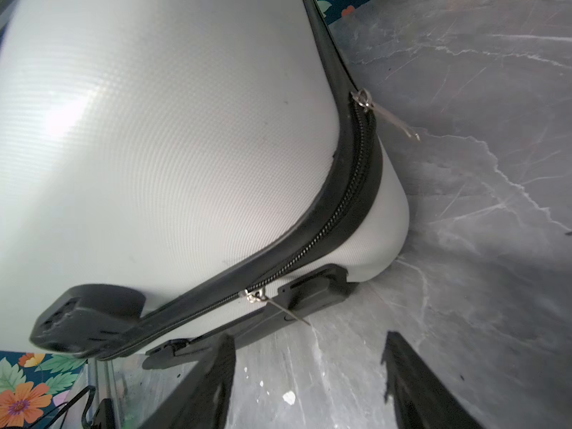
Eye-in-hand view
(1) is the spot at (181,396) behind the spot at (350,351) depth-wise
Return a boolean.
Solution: False
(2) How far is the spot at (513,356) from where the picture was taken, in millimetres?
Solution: 118
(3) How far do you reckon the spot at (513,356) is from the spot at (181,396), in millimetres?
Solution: 158
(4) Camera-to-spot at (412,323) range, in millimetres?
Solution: 157
